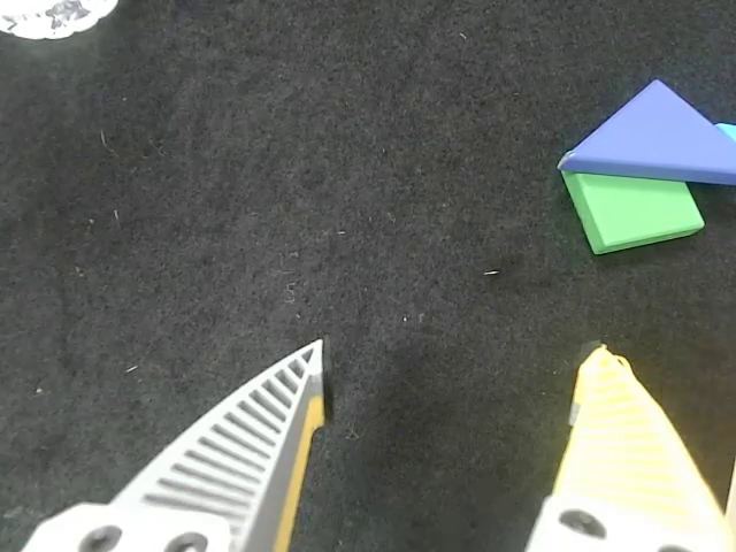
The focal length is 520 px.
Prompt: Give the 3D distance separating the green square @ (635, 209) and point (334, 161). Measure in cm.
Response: 9.8 cm.

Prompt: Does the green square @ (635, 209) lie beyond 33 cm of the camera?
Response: No.

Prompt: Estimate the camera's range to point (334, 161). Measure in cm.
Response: 17.9 cm.

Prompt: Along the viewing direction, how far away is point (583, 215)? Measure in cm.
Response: 17.0 cm.

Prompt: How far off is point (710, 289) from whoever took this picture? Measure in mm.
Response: 168 mm.

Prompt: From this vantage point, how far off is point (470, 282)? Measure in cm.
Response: 16.7 cm.

